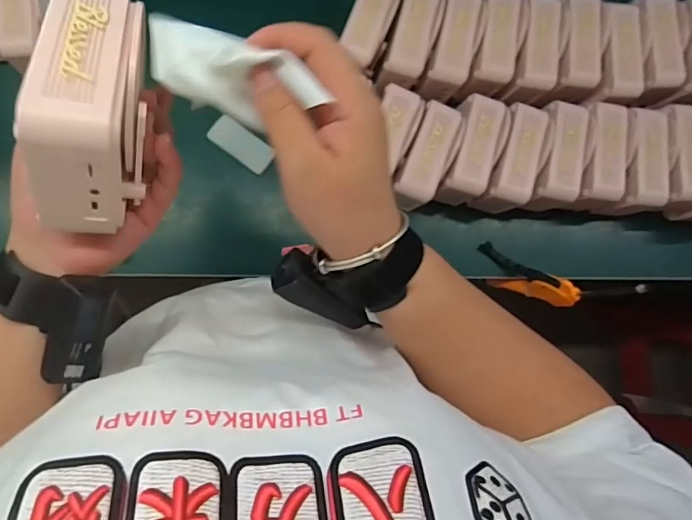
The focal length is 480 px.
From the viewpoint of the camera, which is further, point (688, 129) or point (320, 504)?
point (688, 129)

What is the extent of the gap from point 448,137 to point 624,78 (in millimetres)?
249

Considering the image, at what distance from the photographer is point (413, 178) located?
23.14 inches

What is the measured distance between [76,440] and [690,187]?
0.712 metres

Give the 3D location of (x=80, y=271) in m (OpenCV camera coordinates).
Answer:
(-0.175, 0.008, 0.303)

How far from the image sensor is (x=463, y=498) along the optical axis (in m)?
0.210

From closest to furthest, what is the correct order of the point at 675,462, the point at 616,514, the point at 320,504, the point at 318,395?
the point at 320,504, the point at 318,395, the point at 616,514, the point at 675,462

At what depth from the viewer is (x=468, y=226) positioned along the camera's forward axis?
0.701 m

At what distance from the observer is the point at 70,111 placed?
0.705 feet

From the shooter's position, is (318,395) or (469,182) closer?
(318,395)

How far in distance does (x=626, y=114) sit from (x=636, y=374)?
2.823 ft

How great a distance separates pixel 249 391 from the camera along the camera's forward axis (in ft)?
0.803

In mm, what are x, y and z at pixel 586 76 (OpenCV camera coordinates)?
(304, -234, 636)

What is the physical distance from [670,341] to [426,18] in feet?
3.107

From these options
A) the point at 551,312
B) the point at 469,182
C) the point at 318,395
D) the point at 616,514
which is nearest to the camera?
the point at 318,395

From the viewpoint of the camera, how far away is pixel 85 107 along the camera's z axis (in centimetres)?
21.8

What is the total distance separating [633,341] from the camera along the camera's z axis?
1.236 metres

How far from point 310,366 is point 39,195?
7.09 inches

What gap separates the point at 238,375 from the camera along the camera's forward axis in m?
0.265

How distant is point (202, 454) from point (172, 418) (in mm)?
22

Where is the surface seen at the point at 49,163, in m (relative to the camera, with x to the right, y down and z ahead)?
(-0.150, -0.048, 0.228)

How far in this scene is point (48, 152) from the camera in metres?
0.222

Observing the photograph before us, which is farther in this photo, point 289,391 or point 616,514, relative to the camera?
point 616,514
